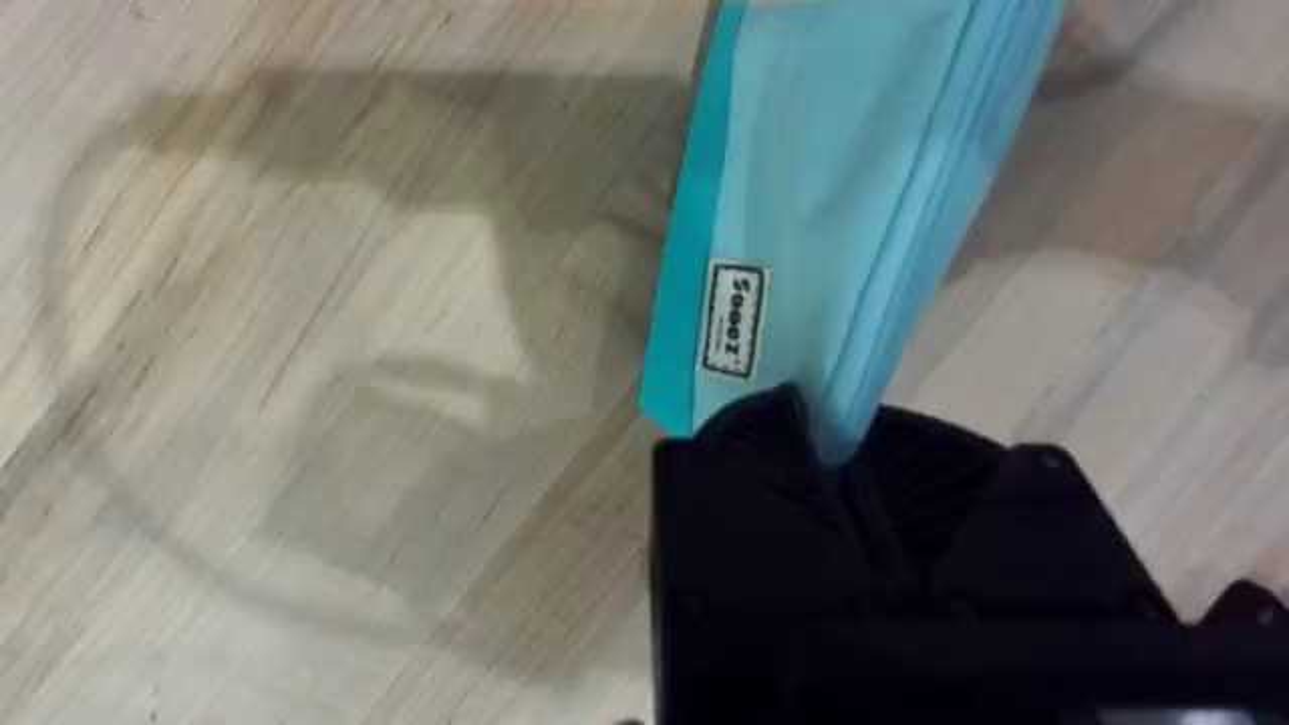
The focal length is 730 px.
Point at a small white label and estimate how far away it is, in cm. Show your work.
Pixel: (736, 282)
Opposite edges: (727, 376), (739, 264)
Size in pixels = √((739 - 727)² + (376 - 264)²) = 113 px
Actual size ≈ 3.0 cm
Distance = focal length × actual size / size in pixels = 730 × 3.0 / 113 = 19.4 cm
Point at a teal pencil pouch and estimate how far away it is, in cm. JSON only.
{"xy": [867, 93], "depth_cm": 17.6}
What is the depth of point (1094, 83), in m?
0.271
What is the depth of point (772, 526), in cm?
14.1
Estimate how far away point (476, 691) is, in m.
0.266
